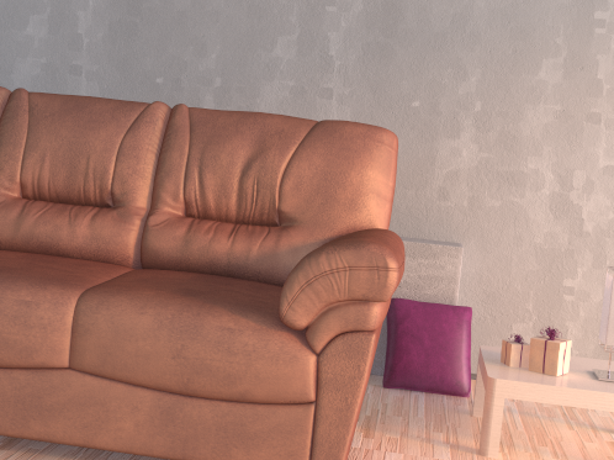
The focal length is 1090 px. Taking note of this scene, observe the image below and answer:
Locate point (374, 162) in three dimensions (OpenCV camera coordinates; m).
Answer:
(0.21, -0.21, 3.43)

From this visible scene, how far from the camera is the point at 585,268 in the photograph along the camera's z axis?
4343mm

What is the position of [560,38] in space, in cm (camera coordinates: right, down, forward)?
(99, -75, 429)

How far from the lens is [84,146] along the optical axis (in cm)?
347

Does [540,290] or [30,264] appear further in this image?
[540,290]

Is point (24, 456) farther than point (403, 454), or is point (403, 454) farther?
point (403, 454)

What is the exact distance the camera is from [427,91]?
4.36m

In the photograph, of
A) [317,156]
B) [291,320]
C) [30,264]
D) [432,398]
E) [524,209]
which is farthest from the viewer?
[524,209]

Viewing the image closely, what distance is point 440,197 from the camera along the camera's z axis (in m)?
4.38

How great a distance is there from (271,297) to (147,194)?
647 millimetres

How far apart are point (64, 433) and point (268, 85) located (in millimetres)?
2021

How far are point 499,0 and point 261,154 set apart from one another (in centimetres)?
142

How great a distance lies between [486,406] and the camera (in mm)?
3309

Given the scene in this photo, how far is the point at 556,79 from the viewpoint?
4.30 metres

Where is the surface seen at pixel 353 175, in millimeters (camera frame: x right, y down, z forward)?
(143, -169, 3399)

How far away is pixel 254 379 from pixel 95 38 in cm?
225

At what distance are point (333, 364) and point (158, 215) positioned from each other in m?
0.95

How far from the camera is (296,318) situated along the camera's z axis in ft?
8.87

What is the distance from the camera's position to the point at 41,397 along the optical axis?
280 cm

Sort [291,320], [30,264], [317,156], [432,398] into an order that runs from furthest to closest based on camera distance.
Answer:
1. [432,398]
2. [317,156]
3. [30,264]
4. [291,320]

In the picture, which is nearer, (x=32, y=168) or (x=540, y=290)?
(x=32, y=168)

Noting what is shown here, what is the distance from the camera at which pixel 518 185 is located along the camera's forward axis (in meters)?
4.35

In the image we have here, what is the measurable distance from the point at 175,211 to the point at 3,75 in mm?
1518
